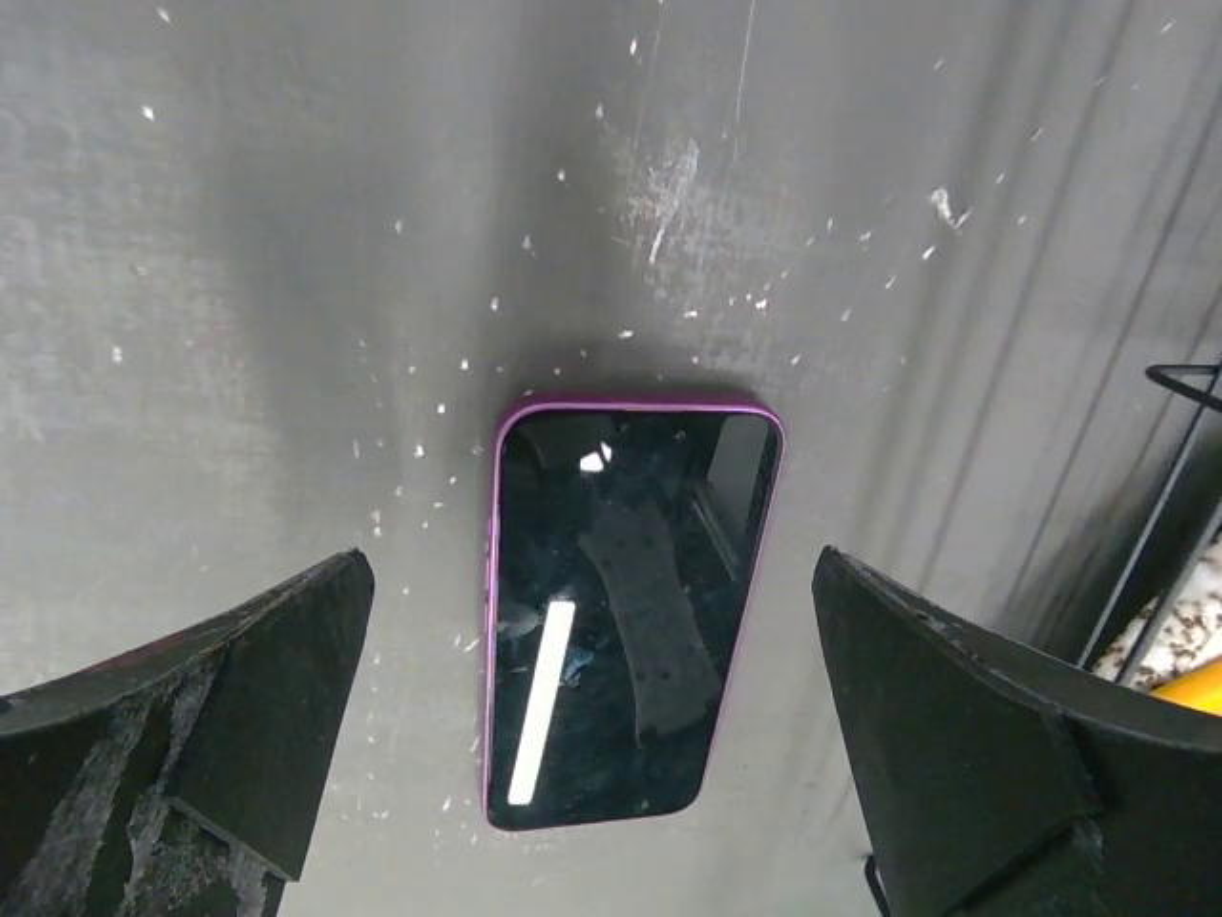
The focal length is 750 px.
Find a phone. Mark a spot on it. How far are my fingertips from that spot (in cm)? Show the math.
Where the fingertips would meet: at (592, 566), depth ≈ 14.9 cm
Phone: at (631, 505), depth ≈ 18.4 cm
Forward = object depth − fingertip depth = 18.4 − 14.9 = 3.5 cm
Right of the fingertips ≈ 0.9 cm
Down from the fingertips ≈ -1.0 cm
Distance = √(forward² + right² + down²) = √(3.5² + 0.9² + (-1.0)²) = 3.7 cm
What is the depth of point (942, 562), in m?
0.23
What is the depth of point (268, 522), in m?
0.17
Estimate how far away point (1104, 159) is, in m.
0.18
